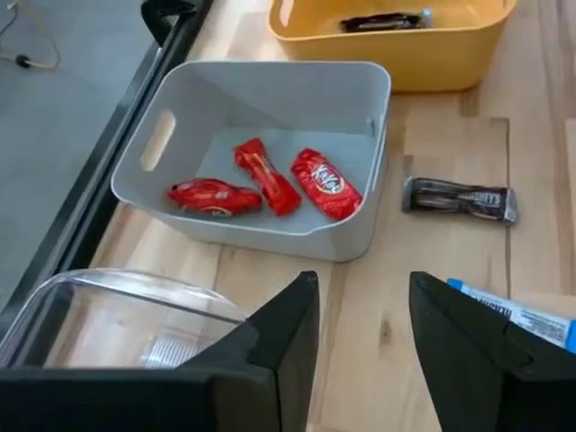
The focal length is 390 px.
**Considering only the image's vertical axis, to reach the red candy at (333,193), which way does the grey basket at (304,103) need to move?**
down

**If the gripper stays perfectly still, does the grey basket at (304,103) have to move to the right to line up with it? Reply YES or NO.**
YES

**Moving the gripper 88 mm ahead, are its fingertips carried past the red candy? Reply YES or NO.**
NO

